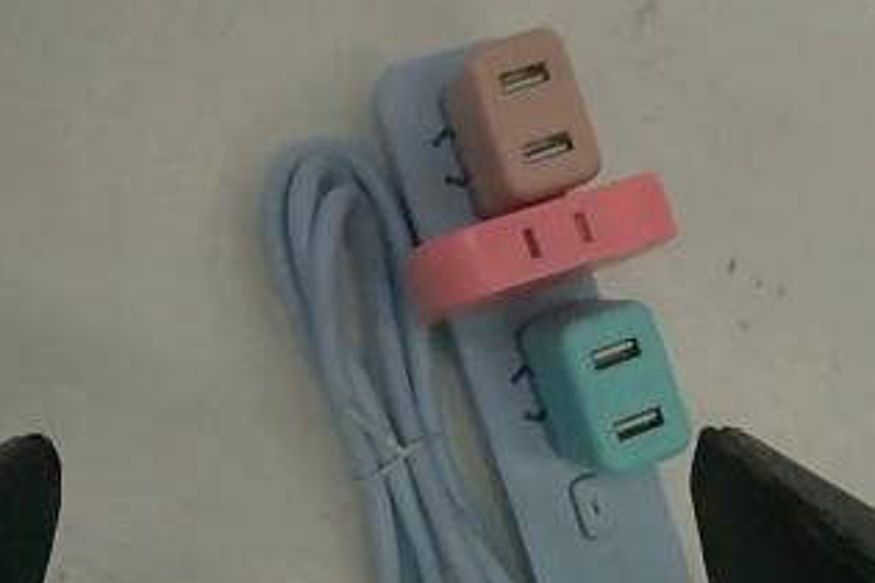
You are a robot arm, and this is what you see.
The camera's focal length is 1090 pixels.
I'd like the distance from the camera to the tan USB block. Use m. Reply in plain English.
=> Roughly 0.262 meters from the viewpoint.
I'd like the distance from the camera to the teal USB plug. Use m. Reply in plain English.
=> Roughly 0.263 meters from the viewpoint.
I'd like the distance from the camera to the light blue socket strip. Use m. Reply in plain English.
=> Roughly 0.308 meters from the viewpoint.
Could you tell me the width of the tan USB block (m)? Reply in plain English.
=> About 0.035 meters.
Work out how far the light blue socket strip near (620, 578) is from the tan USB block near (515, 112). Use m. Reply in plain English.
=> Just about 0.138 meters.
